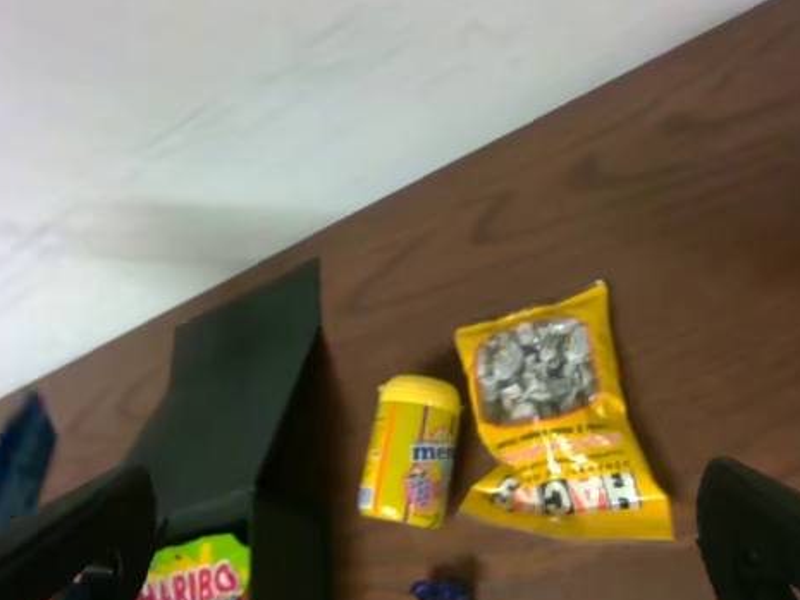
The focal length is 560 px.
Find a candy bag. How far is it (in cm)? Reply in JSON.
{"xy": [570, 489], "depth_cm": 31.9}
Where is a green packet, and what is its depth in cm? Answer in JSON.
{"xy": [200, 571], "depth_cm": 41.9}
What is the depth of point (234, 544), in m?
0.399
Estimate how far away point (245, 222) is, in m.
0.586
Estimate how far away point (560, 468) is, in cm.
32.0
